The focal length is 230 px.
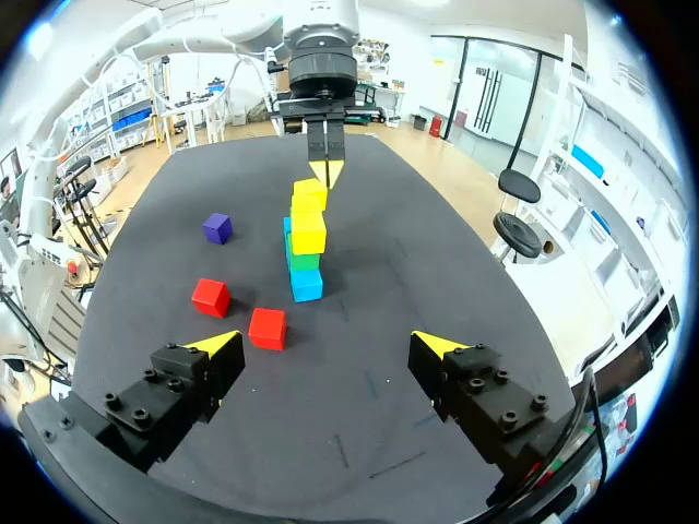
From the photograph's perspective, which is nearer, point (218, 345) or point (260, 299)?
point (218, 345)

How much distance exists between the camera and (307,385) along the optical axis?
7.40 inches

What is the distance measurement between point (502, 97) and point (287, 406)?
4467mm

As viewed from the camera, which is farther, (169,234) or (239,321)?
(169,234)

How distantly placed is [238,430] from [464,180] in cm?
308.1

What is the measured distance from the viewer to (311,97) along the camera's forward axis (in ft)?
0.710

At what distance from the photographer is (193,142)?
86.20 inches

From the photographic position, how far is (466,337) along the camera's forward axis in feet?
0.761

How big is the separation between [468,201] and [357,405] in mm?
2448

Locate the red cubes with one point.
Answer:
[265, 326]

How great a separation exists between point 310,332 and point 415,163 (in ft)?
9.271

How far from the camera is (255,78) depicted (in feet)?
9.221

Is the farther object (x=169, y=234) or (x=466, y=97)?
(x=466, y=97)

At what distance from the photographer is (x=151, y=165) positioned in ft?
7.024

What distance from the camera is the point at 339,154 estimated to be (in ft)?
0.839

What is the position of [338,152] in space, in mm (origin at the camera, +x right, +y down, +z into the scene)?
(4, -121, 255)

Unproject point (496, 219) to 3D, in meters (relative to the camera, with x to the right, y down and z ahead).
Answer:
(0.786, -0.167, 0.916)

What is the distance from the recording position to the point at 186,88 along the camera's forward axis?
8.202 feet
